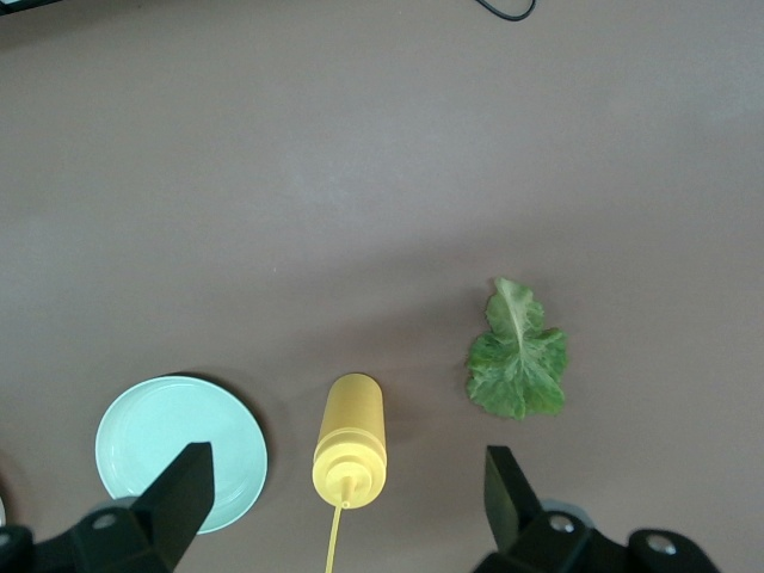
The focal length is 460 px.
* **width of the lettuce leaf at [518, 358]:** 10.7 centimeters
